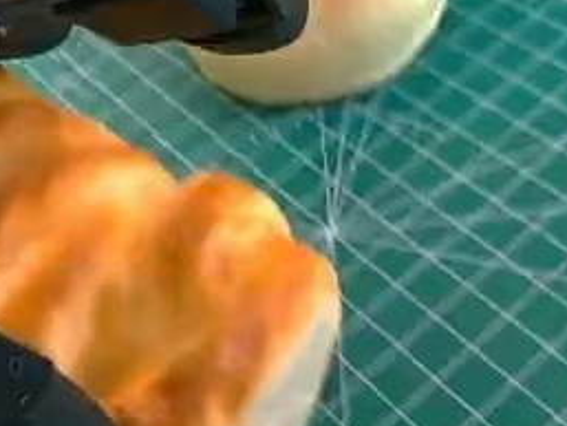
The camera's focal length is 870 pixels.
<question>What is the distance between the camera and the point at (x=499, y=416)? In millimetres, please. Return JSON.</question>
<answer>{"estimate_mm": 171}</answer>
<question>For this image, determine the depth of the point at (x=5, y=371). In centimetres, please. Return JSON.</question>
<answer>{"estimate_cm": 9.7}</answer>
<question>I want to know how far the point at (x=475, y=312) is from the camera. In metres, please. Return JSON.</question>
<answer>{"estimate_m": 0.184}</answer>
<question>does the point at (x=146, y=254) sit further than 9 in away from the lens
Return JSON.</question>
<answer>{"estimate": false}</answer>
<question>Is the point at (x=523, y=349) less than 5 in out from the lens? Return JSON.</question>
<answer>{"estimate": false}</answer>
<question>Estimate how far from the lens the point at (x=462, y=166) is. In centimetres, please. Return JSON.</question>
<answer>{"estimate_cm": 20.4}</answer>
